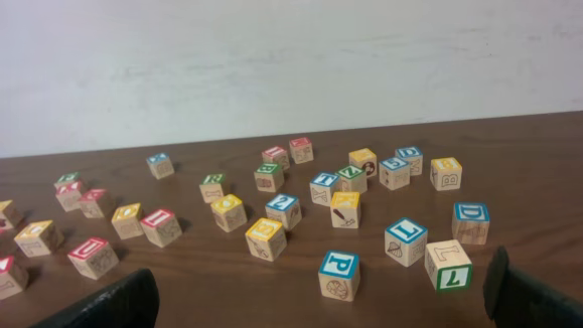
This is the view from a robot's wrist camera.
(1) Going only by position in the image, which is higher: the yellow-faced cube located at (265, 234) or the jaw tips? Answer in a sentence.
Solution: In the image, the yellow-faced cube located at (265, 234) appears higher than the jaw tips.
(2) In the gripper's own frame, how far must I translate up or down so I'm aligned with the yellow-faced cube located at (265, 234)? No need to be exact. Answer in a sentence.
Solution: Go 12 cm down.
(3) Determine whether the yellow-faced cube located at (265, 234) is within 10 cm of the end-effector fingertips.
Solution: Nope
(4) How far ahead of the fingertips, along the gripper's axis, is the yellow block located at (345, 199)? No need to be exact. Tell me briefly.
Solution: Close to 25 cm.
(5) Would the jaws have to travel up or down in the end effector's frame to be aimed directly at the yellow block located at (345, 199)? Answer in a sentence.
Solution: Move the gripper down.
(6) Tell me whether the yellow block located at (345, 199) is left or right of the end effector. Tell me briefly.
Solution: Right!
